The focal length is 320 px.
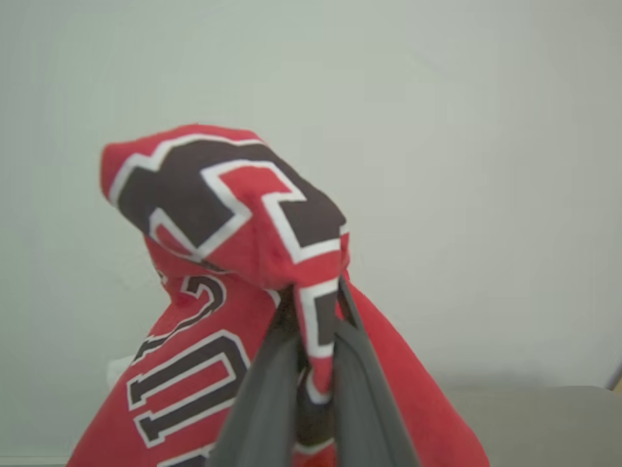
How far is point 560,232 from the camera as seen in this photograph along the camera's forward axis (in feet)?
1.79

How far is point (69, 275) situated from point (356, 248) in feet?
1.32

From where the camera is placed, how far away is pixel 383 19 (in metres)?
0.40

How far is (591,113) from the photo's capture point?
0.47 meters

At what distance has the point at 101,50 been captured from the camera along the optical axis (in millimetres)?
364

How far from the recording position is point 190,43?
1.235 ft

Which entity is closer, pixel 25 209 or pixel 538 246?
pixel 25 209

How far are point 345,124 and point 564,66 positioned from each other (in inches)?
13.46

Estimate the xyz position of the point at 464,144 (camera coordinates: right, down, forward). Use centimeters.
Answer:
(22.7, -13.2, 46.8)

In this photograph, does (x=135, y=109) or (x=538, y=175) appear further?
(x=538, y=175)

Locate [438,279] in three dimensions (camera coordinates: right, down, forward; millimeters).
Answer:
(220, 79, 529)

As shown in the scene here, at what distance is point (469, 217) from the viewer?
0.51 metres

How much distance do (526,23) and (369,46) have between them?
9.06 inches

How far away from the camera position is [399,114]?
44.0 centimetres

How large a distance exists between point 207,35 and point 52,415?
607 millimetres

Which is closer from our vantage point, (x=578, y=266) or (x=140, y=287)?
(x=140, y=287)

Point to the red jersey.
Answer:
(219, 194)

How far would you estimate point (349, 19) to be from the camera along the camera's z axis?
39.5 centimetres
